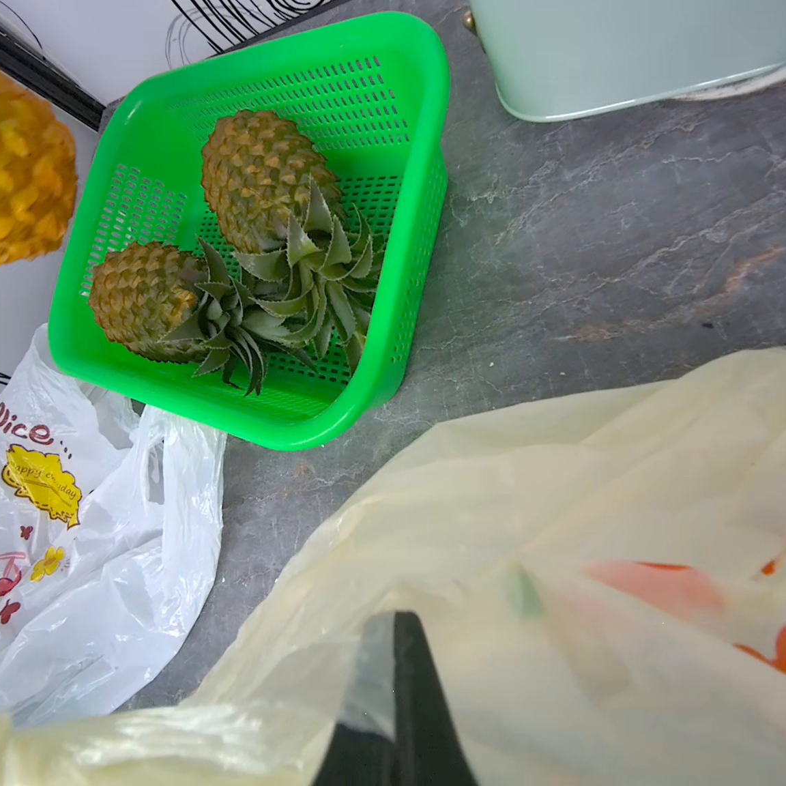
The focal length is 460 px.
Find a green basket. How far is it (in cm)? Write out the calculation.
Position in the image: (357, 79)
Endpoints: (208, 424), (298, 34)
Apparent size = sqrt((298 - 208)^2 + (424 - 34)^2) = 400 px
Physical size ≈ 26.6 cm
Distance = focal length * physical size / apparent size = 460 * 26.6 / 400 = 30.6 cm
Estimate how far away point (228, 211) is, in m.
0.343
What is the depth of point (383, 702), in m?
0.069
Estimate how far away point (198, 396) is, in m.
0.311
